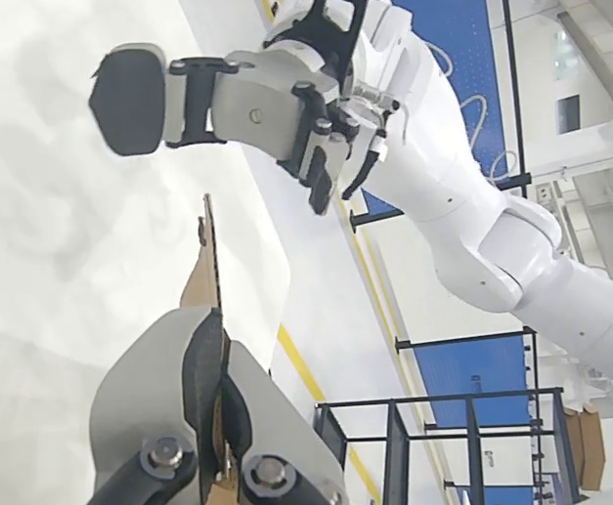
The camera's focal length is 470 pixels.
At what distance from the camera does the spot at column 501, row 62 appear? Looks like 301.0 cm.
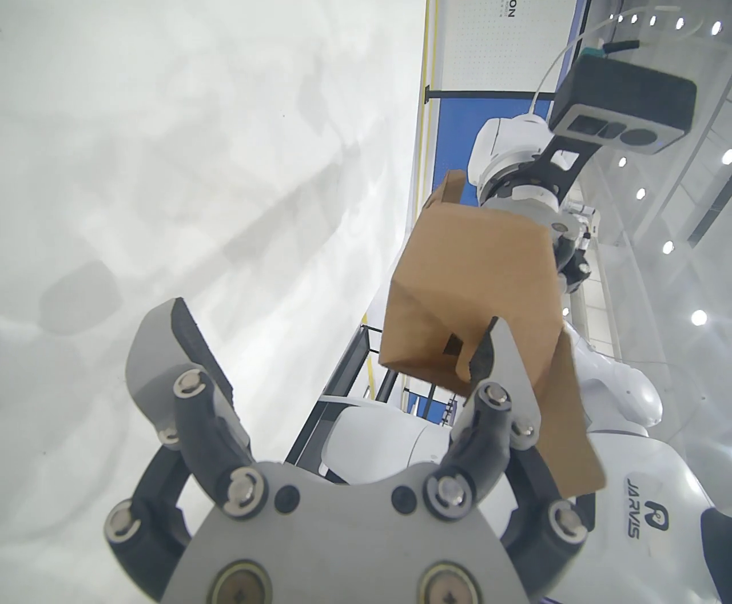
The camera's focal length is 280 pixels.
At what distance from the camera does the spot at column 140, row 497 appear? Looks like 6.6 cm.
